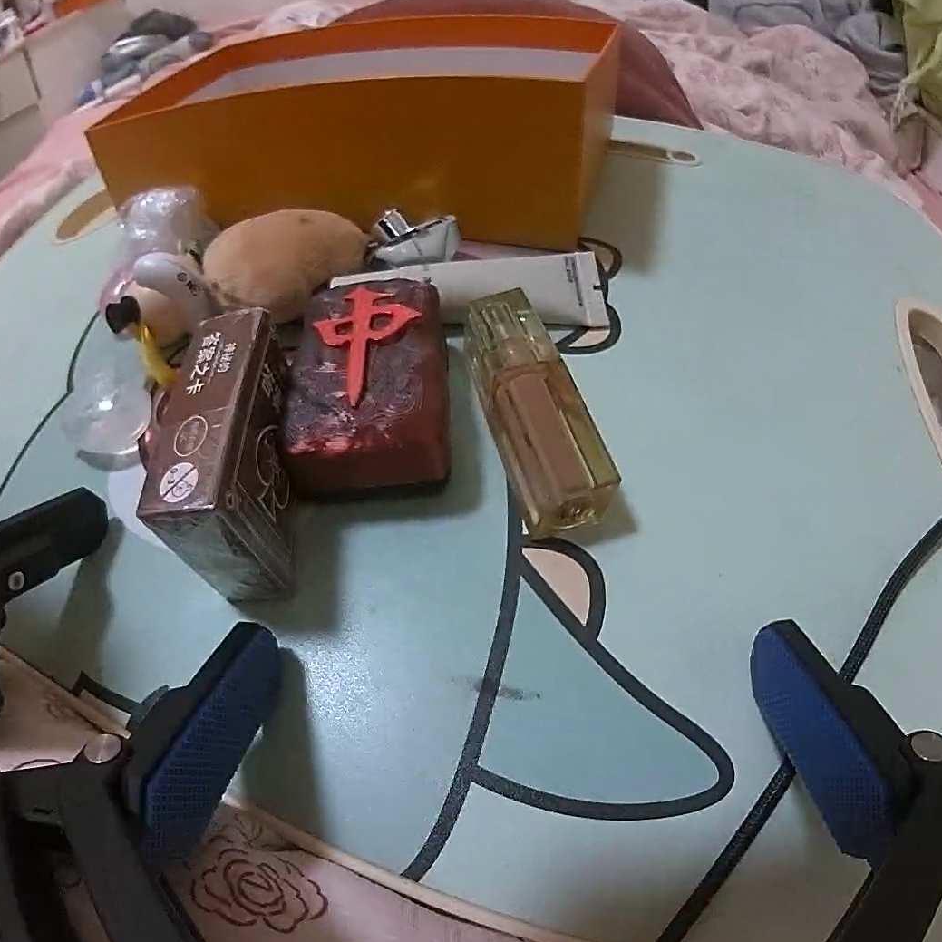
Operator: Estimate the yellowish perfume bottle's real width, not how big it looks in the image.
Robot: 2.4 cm.
Operator: What's the depth to the yellowish perfume bottle?
Robot: 12.1 cm.
Operator: Please estimate how far the yellowish perfume bottle at 563,477 lies from the brown card box at 216,490.
Robot: 7.1 cm.
Operator: Give me the depth of the brown card box at 216,490.
Robot: 8.9 cm.
